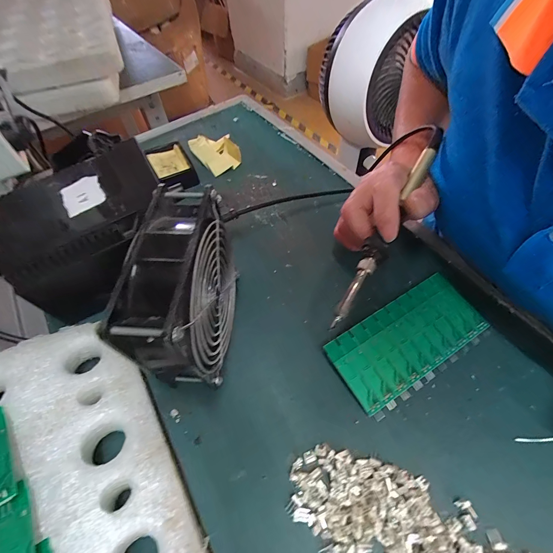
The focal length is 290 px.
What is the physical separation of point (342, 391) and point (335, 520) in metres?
0.084

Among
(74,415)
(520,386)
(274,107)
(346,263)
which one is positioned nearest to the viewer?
(74,415)

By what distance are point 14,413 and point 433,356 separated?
0.311 meters

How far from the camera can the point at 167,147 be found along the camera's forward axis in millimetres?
401

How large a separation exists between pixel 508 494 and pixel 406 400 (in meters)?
0.084

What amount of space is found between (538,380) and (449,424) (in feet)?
0.288

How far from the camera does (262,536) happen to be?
0.196 meters

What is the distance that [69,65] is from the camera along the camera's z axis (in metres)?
0.447

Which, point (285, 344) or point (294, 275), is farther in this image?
point (294, 275)

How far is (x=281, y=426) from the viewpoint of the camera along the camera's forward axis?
0.758ft

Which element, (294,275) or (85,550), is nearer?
(85,550)

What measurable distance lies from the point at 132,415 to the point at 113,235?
5.40 inches

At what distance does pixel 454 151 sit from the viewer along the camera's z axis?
0.243 meters

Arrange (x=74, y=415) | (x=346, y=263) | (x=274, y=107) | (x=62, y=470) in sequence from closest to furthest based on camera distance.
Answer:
(x=62, y=470), (x=74, y=415), (x=346, y=263), (x=274, y=107)

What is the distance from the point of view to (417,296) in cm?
27.3

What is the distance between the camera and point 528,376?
24.3 cm

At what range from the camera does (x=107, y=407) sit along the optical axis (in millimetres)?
207

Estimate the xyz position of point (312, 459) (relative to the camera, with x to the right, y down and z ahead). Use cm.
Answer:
(2.6, 13.4, 21.4)

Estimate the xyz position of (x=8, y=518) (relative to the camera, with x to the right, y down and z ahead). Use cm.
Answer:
(-14.1, 12.7, 15.4)

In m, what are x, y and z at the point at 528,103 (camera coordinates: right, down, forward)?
(0.136, -0.093, 0.159)

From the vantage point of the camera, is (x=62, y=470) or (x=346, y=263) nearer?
(x=62, y=470)

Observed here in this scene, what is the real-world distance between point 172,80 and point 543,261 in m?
0.655

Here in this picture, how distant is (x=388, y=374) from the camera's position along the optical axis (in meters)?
0.241
